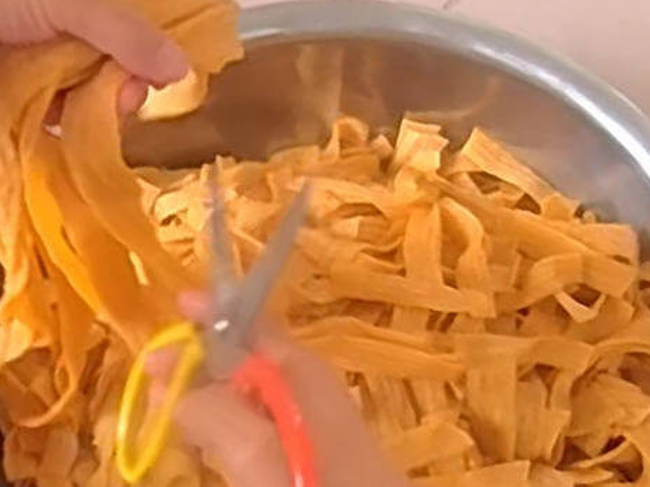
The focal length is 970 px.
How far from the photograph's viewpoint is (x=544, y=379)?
2.399ft

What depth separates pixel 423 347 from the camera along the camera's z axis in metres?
0.658

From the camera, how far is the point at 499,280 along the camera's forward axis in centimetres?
74.9

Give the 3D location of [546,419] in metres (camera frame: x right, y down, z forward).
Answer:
(0.162, 0.129, 0.693)

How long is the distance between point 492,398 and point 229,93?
1.409ft

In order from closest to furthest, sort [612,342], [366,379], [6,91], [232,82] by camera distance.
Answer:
1. [6,91]
2. [366,379]
3. [612,342]
4. [232,82]

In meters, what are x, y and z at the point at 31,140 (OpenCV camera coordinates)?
(-0.126, -0.044, 0.433)

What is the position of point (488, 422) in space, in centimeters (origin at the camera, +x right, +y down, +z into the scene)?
(11.5, 12.6, 67.0)

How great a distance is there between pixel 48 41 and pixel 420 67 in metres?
0.622

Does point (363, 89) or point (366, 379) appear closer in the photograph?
point (366, 379)

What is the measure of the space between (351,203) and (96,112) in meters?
0.365

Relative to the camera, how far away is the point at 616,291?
0.753m

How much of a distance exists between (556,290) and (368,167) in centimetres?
22.5

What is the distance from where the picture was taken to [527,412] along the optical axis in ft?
2.285

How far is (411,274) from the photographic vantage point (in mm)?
719

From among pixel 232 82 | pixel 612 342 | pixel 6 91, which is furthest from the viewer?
pixel 232 82

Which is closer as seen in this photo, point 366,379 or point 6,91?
point 6,91

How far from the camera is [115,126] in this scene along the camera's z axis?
0.430 metres

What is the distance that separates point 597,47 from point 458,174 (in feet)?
0.873

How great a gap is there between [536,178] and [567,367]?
21.1cm

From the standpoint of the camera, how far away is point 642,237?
785 millimetres

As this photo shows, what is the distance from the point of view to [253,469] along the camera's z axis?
36.8 cm

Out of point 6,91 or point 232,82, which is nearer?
point 6,91
